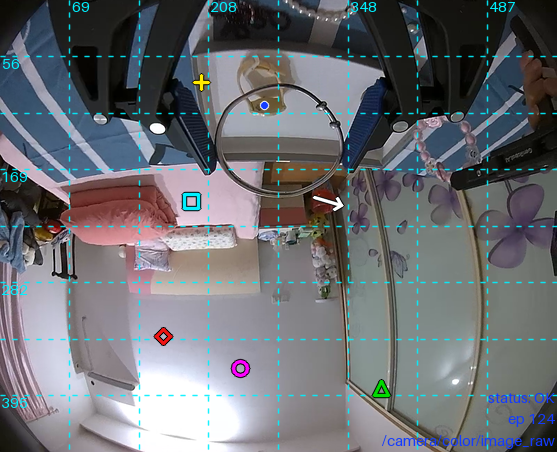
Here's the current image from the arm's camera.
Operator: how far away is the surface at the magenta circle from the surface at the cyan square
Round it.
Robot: 6 feet
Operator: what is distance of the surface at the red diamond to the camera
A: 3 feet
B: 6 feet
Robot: B
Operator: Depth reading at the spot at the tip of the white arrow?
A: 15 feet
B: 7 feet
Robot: B
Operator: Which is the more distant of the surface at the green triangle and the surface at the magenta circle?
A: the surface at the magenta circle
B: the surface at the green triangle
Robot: A
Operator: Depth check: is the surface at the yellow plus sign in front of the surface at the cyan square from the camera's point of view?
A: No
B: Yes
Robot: B
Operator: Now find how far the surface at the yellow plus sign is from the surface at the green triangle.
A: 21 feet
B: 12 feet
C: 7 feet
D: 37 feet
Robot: C
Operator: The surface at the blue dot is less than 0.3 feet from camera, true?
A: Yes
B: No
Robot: B
